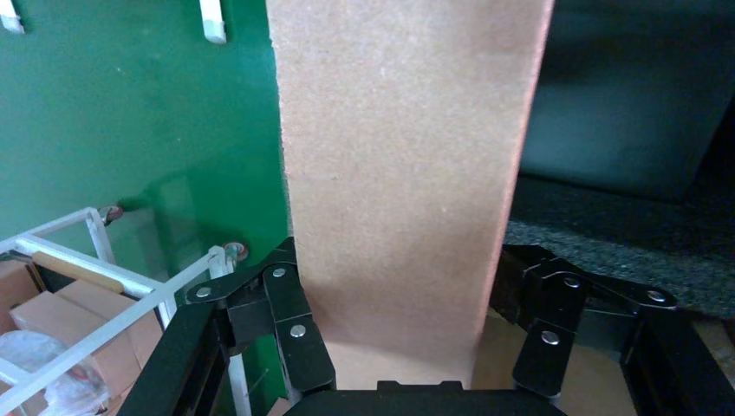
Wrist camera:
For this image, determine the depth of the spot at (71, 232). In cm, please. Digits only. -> 190.5
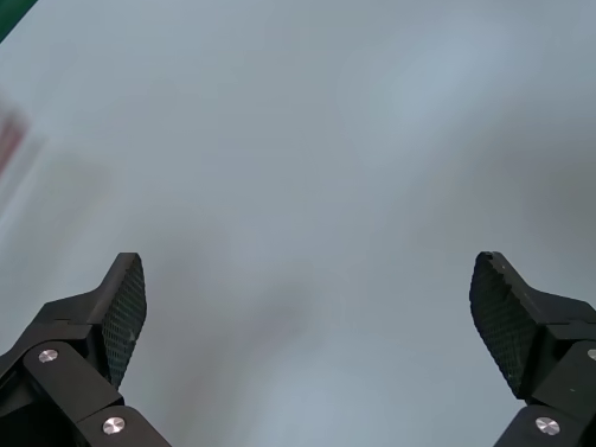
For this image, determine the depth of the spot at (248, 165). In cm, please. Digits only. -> 43.4
